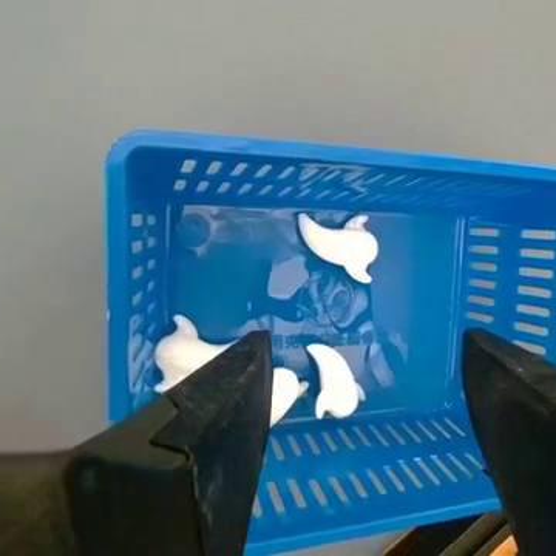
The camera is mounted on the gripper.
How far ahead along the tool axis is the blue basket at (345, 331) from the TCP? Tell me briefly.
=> To be level with the blue basket at (345, 331), the gripper must still advance 8.6 cm.
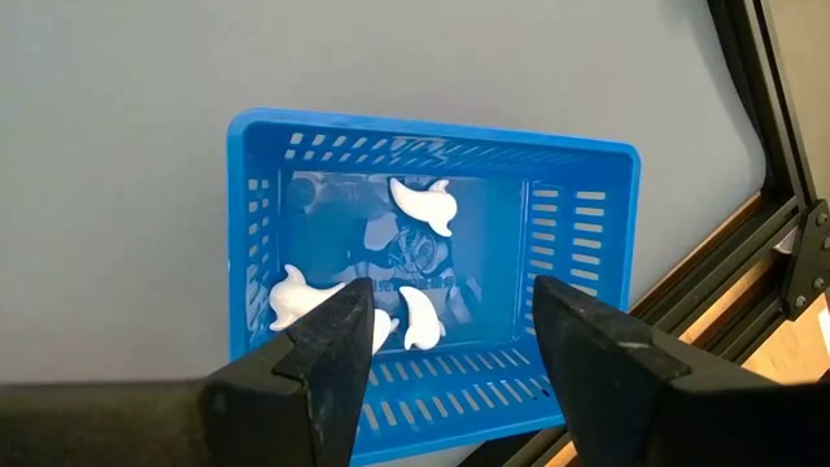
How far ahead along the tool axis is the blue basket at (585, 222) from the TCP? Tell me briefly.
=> To be level with the blue basket at (585, 222), the gripper must still advance 8.3 cm.
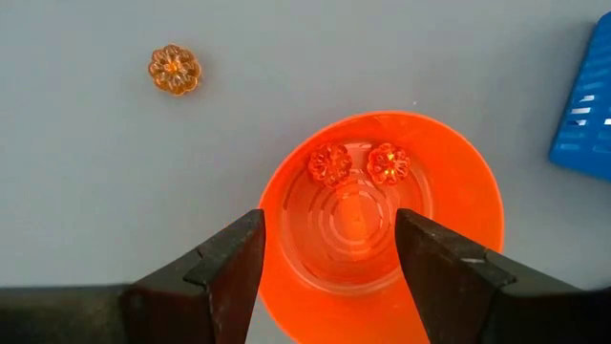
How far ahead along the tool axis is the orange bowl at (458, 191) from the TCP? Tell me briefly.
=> To be level with the orange bowl at (458, 191), the gripper must still advance 4.9 cm.
